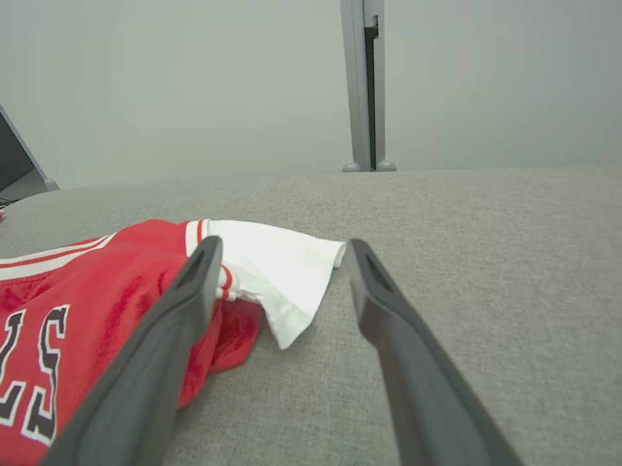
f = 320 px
distance from pixel <361, 118> to pixel <496, 252> (cm)? Answer in JSON.
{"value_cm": 45.4}
From where this photo was taken, how far away is pixel <312, 50> (cm)? Answer in JSON.
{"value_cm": 55.7}
Looking at this photo, is pixel <65, 33> farther from the camera than pixel <33, 133>? Answer in JSON.
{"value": false}
distance camera pixel <361, 118>
Answer in cm. Answer in JSON.
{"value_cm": 61.6}
